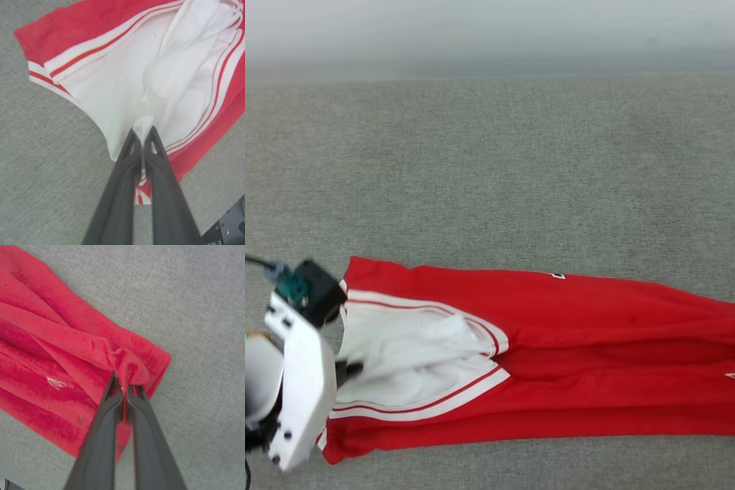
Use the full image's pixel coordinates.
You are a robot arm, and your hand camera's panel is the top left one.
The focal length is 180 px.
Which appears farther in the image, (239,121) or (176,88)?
(239,121)

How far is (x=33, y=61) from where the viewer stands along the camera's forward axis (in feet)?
0.547

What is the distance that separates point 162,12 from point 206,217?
0.215 m

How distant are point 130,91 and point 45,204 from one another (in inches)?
5.03

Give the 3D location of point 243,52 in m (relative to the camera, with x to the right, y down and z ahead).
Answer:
(0.116, -0.068, 0.153)

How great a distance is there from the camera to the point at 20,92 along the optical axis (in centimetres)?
17.0

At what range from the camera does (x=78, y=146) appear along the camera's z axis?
0.170m

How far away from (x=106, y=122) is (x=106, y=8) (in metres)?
0.101

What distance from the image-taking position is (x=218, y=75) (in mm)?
153

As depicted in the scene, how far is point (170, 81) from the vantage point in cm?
14.5

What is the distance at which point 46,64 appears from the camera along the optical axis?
0.536 ft

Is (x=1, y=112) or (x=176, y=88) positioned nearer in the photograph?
(x=176, y=88)

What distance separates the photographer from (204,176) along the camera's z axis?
177 mm

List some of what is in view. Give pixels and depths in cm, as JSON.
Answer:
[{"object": "bunched white sleeve", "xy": [153, 75], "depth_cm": 14.9}]

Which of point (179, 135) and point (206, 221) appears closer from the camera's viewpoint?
point (179, 135)

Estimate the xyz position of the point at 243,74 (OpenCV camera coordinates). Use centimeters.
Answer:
(11.8, -4.7, 15.6)

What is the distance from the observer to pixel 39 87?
169 millimetres

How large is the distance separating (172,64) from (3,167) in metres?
0.173
